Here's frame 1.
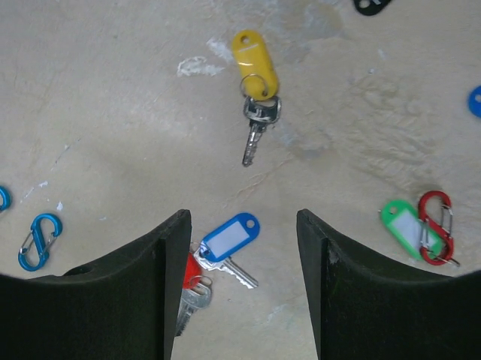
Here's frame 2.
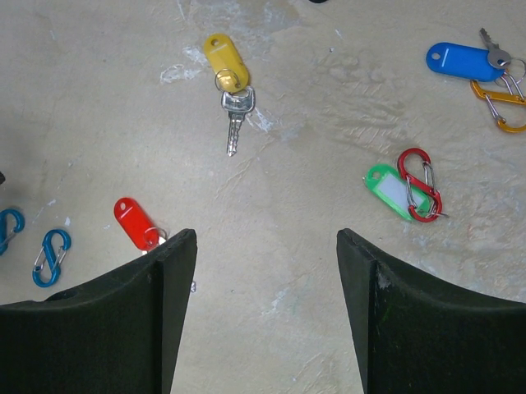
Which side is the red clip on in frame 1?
right
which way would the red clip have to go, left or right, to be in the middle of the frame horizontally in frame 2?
left
